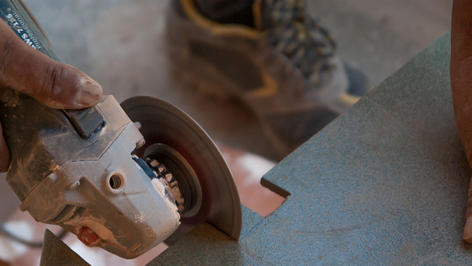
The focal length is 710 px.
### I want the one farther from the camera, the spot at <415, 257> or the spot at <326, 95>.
the spot at <326, 95>

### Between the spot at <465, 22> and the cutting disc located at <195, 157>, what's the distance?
21.6 cm

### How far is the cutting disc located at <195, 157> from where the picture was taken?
46.0 cm

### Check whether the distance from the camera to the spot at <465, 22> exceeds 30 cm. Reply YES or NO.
YES

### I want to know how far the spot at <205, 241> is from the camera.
47.2 cm

